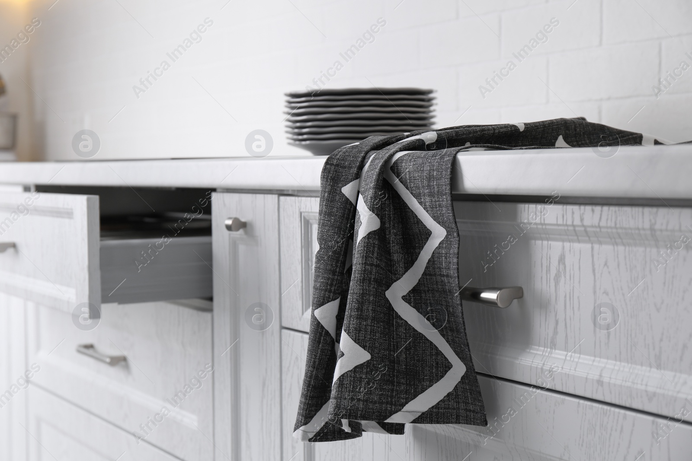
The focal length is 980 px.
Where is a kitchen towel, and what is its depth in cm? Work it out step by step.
Location: (404, 278)
Edges: (332, 439), (470, 126)
Span in pixels = √((470 - 332)² + (439 - 126)²) = 342 px
True span ≈ 35.7 cm
Depth = focal length × true span / span in pixels = 980 × 35.7 / 342 = 102.3 cm
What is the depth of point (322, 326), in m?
1.056
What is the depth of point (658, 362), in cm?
93.1
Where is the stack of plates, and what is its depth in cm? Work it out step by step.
Location: (354, 115)
Edges: (287, 124), (431, 106)
Span in pixels = √((431 - 287)² + (124 - 106)²) = 145 px
True span ≈ 20.8 cm
Depth = focal length × true span / span in pixels = 980 × 20.8 / 145 = 140.6 cm
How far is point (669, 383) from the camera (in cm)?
92.5
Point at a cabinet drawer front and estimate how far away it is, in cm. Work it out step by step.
Location: (297, 258)
Edges: (296, 328), (299, 197)
Span in pixels = √((299 - 296)² + (328 - 197)²) = 131 px
True span ≈ 16.3 cm
Depth = focal length × true span / span in pixels = 980 × 16.3 / 131 = 121.9 cm
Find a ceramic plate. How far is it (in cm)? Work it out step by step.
Location: (360, 103)
Edges: (286, 105), (432, 103)
Span in pixels = √((432 - 286)² + (105 - 103)²) = 146 px
True span ≈ 20.9 cm
Depth = focal length × true span / span in pixels = 980 × 20.9 / 146 = 140.3 cm
